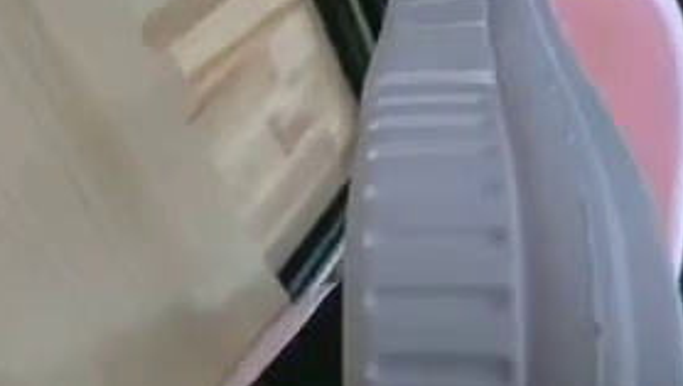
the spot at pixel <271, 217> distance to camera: 58.7 centimetres
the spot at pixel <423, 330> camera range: 6.8 centimetres
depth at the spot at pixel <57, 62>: 27.9 centimetres
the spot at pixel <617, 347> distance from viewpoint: 6.7 centimetres
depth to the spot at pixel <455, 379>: 6.6 centimetres
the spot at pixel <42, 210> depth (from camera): 27.5 centimetres
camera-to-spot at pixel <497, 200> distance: 7.4 centimetres
